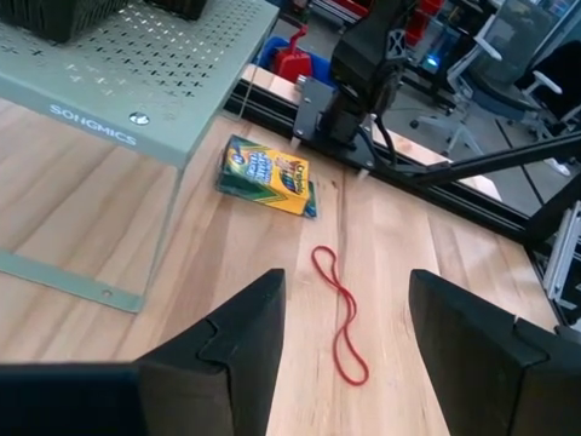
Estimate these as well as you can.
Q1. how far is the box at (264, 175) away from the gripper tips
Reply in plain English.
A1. I'd put it at 13.3 inches.

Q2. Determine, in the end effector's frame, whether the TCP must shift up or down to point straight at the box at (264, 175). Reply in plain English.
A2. Move down.

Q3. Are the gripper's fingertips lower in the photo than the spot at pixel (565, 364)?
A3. No.

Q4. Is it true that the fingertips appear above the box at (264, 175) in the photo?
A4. No.

